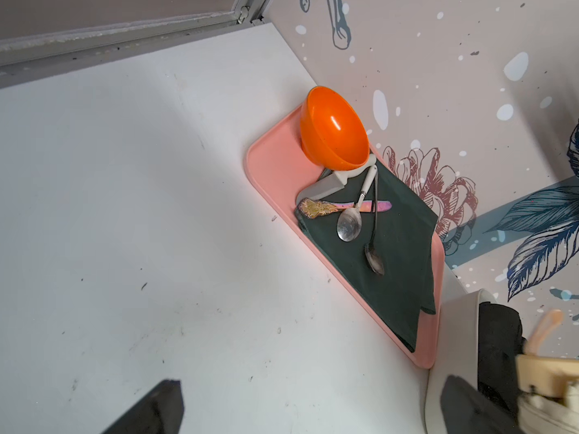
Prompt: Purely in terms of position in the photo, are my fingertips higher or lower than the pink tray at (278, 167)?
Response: Lower

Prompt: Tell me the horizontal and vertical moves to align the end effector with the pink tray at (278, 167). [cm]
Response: Left by 4.3 cm, then up by 0.3 cm

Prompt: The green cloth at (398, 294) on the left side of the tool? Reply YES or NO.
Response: NO

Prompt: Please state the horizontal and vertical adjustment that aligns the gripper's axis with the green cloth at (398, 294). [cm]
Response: Right by 12.6 cm, then down by 17.1 cm

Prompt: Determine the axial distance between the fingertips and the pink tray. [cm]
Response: 27.9 cm

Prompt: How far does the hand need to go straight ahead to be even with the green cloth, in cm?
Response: 26.3 cm

